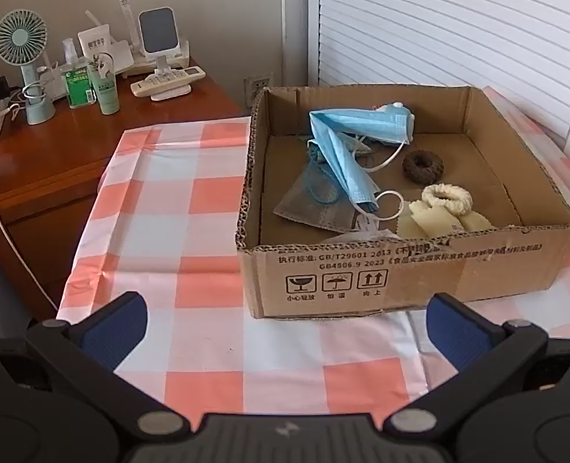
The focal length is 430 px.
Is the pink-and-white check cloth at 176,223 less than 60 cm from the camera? Yep
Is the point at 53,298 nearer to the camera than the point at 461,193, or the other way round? In this photo, of the point at 461,193 and the point at 53,298, the one closer to the camera is the point at 461,193.
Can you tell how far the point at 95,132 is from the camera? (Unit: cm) Seen from the camera, the point at 95,132 lies at a depth of 64.2 cm.
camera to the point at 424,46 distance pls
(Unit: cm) From the look of it, the point at 424,46 is 69.8 cm from the camera.
